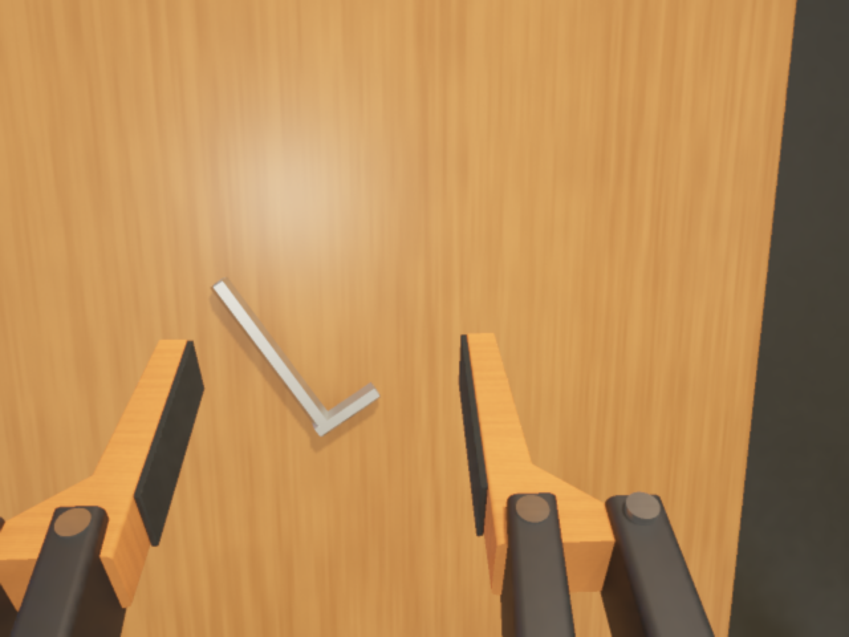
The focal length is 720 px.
Would the gripper still be short of the hex key after advancing 20cm in the direction it points? Return JSON.
Answer: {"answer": false}
How far do the arm's fingertips sit from pixel (415, 364)? Report lengths in cm. Return JSON.
Answer: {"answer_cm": 16.4}
How far is the hex key laterally from where the fingertips are? Report lengths in cm. Return JSON. Use signs: + is left.
Answer: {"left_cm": 3.1}
After going 30cm forward, am I still short of pixel (637, 331)? Return JSON.
Answer: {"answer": false}
